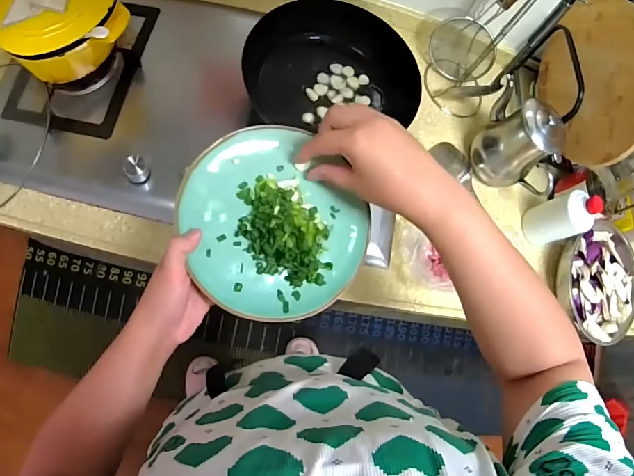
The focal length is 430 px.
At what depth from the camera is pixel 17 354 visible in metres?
1.166

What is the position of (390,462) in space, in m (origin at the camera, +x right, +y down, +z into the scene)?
(0.051, 0.151, 0.259)

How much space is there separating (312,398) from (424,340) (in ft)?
4.191

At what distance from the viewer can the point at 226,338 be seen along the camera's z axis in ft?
4.695

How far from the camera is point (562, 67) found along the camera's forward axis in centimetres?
70.0

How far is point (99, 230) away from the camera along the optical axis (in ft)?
2.000

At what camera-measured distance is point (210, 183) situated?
0.422 meters

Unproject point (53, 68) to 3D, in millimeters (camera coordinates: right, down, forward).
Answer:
(-412, -262, 545)

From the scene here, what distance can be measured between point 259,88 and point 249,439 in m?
0.526

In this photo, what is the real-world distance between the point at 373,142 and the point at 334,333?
1.199m

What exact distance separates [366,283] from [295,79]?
35.3 centimetres

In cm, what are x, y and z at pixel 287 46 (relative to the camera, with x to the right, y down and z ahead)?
(-4.3, -30.7, 64.2)

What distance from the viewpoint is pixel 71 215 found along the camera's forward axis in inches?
23.88

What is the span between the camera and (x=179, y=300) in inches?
15.53

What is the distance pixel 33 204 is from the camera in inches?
23.60

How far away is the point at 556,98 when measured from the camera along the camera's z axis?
73.3 cm

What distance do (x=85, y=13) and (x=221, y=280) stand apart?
0.424 metres

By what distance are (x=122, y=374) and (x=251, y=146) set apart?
0.865 ft
